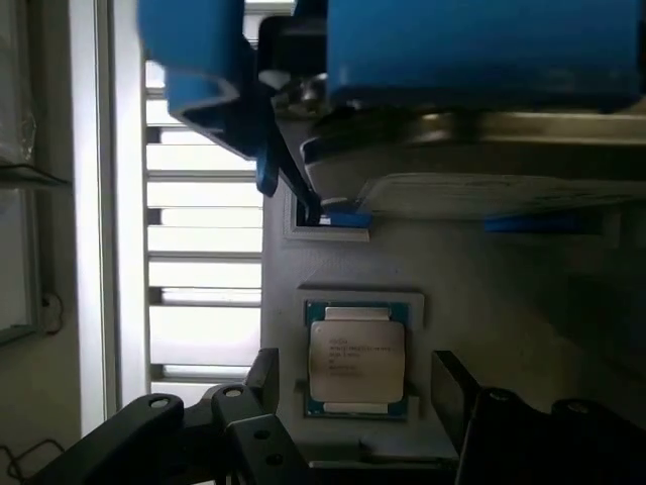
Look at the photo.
Relative to the camera, the cpu at pixel x=355, y=362 sits at a depth of 17.7 cm.
Looking through the camera, the point at x=34, y=381 is about 107.1 cm away.
In this image, the depth of the grey holder at pixel x=416, y=305 is roughly 17.8 cm.
The point at x=486, y=329 and the point at x=290, y=463 differ in depth, and the closer of them is the point at x=290, y=463.
The picture puts the point at x=346, y=335 at a depth of 17.7 cm.
